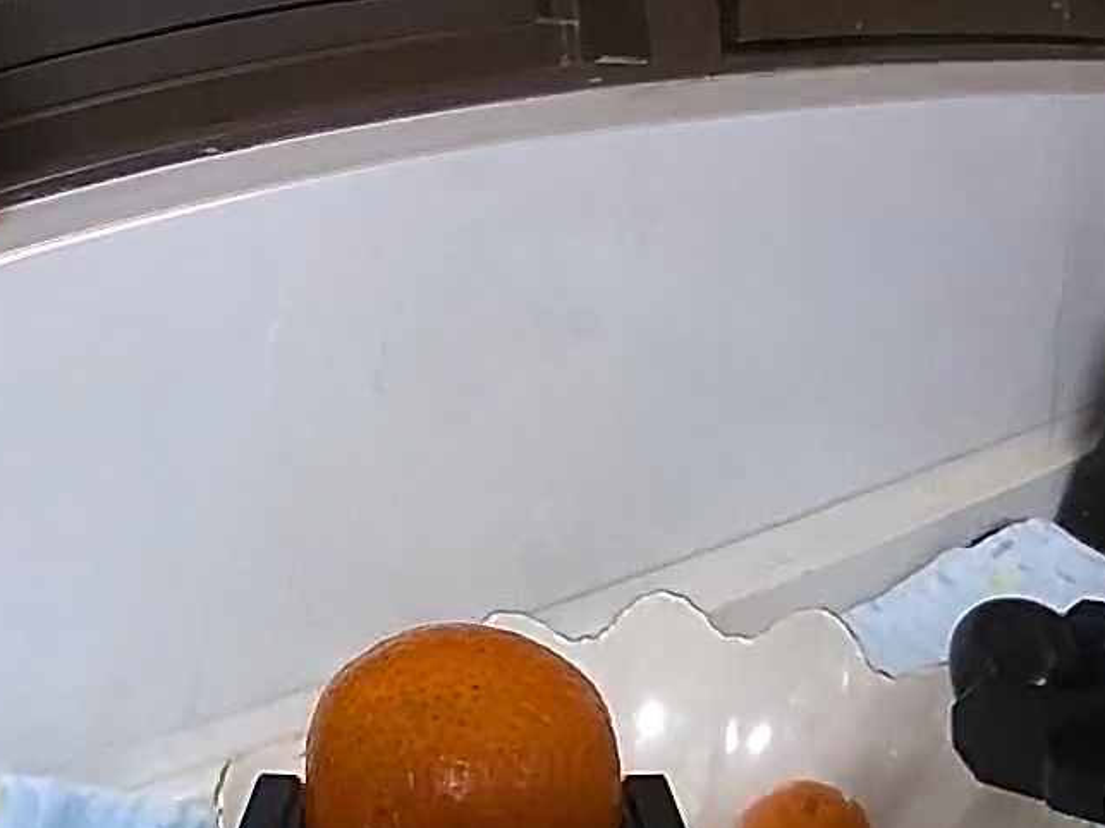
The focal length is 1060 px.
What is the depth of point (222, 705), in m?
0.391
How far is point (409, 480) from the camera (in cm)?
38.3
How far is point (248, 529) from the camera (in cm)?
36.6
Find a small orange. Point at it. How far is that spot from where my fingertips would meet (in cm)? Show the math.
Where the fingertips would meet: at (457, 808), depth ≈ 13.1 cm
Small orange: at (466, 773), depth ≈ 10.4 cm
Forward = object depth - fingertip depth = 10.4 - 13.1 = -2.7 cm
Right of the fingertips ≈ 0.1 cm
Down from the fingertips ≈ -1.1 cm
Total distance = √(forward² + right² + down²) = √((-2.7)² + 0.1² + (-1.1)²) = 2.9 cm
